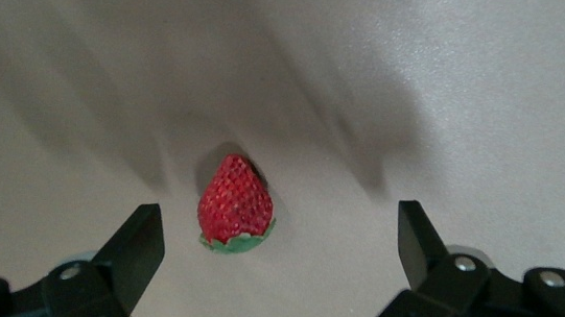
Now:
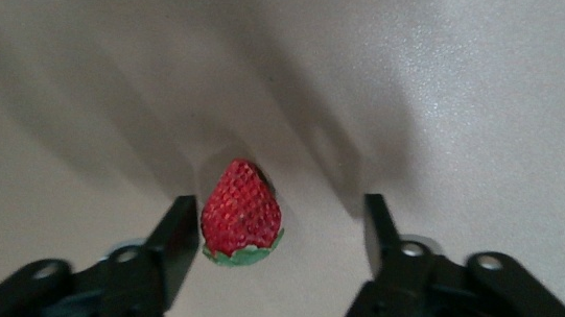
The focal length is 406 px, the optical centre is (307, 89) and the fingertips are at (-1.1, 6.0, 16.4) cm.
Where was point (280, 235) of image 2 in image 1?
[272, 224]
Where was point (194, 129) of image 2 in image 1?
[191, 127]
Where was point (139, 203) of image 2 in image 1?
[137, 197]
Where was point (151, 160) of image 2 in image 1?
[151, 154]
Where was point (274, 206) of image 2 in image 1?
[266, 198]
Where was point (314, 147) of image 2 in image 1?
[306, 141]
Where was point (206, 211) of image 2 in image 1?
[202, 202]
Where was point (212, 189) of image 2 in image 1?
[208, 181]
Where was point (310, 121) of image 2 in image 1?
[301, 117]
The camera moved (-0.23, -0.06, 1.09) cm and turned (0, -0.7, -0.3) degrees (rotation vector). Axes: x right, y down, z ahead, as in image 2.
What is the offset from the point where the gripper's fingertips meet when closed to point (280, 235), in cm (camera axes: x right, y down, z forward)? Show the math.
Match in image 1: (272, 224)
Lens distortion: small, but the parallax is too slight for a reliable depth
Depth by eye ≈ 15.2 cm
Right of the camera = (x − centre x) × depth / focal length = (280 − 307) × 15.2 / 406 = -1.0 cm
Down from the camera = (y − centre y) × depth / focal length = (235 − 89) × 15.2 / 406 = 5.5 cm
Offset = (right, down, depth) − fingertips = (-1.0, 5.5, 15.2) − (-1.1, 6.0, 16.4) = (0.1, -0.5, -1.2) cm
Between the fingers? yes
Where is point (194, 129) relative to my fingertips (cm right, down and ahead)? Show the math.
Match in image 1: (191, 127)
Lens distortion: small
With the camera's turn undone = (191, 127) rotated by (0, 0.7, 0.3) degrees = (196, 126)
Parallax in y = 126 − 129 = -3 px, too small to triangulate
Depth by eye ≈ 15.0 cm
Right of the camera = (x − centre x) × depth / focal length = (194 − 307) × 15.0 / 406 = -4.2 cm
Down from the camera = (y − centre y) × depth / focal length = (129 − 89) × 15.0 / 406 = 1.5 cm
Offset = (right, down, depth) − fingertips = (-4.2, 1.5, 15.0) − (-1.1, 6.0, 16.4) = (-3.1, -4.5, -1.4) cm
Between the fingers? no
